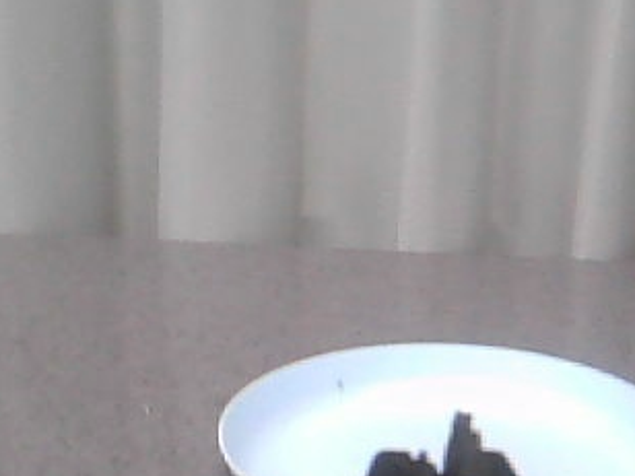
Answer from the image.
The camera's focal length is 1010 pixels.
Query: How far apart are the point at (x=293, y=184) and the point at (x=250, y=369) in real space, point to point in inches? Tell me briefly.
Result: It comes to 10.2 inches.
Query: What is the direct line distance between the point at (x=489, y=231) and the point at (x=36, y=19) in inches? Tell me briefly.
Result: Estimated: 13.7 inches.
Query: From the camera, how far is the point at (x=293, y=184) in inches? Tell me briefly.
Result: I'd estimate 29.4 inches.
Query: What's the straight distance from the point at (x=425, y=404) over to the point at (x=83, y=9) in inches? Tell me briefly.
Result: About 16.4 inches, straight-line.
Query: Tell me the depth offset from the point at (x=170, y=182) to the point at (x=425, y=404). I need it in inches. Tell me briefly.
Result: Roughly -11.3 inches.
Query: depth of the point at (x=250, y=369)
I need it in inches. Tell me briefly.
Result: About 20.1 inches.
